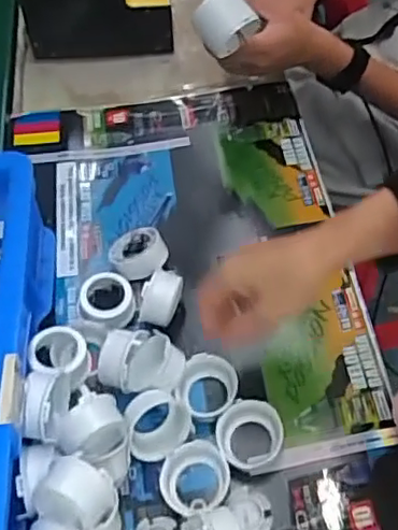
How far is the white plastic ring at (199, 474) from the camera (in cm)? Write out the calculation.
Endpoints: (194, 440), (194, 514)
Physical size ≈ 6.1 cm
Size in pixels = 514 − 440 = 74 px
Focal length ≈ 640 px
Depth = focal length × physical size ÷ size in pixels = 640 × 6.1 ÷ 74 = 52.8 cm
